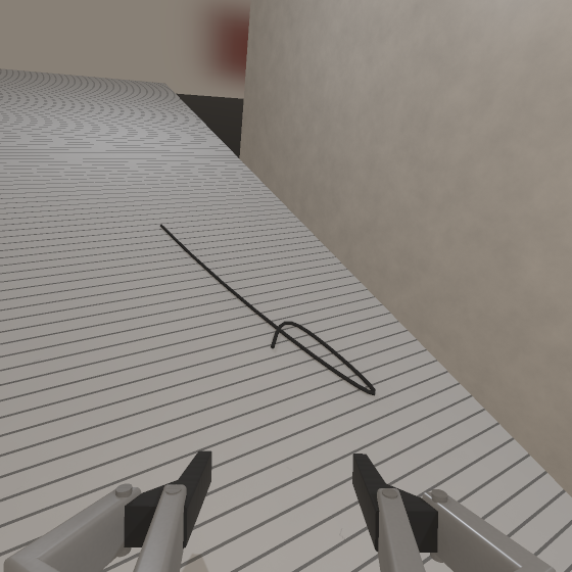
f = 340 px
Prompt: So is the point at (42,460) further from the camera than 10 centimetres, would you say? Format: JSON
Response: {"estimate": true}

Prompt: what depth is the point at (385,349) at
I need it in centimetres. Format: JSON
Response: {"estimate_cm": 38.3}

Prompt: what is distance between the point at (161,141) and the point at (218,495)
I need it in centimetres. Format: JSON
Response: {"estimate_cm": 78.6}

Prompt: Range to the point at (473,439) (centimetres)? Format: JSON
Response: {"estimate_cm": 31.1}

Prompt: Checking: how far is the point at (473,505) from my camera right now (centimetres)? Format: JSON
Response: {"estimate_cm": 26.6}

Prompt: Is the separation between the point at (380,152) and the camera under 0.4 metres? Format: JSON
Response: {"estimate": false}

